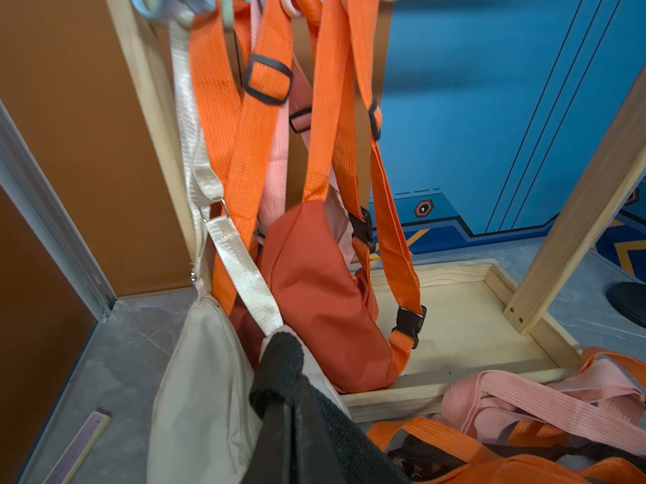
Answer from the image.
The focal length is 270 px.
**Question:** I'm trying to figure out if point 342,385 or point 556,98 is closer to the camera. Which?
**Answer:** point 342,385

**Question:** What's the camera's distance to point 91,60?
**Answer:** 34.6 centimetres

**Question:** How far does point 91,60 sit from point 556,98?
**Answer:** 80.5 centimetres

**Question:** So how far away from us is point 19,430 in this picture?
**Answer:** 36.3 centimetres

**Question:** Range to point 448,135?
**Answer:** 55.8 centimetres

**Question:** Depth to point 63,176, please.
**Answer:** 41.9 centimetres

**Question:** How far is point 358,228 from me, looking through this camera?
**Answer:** 36.5 centimetres

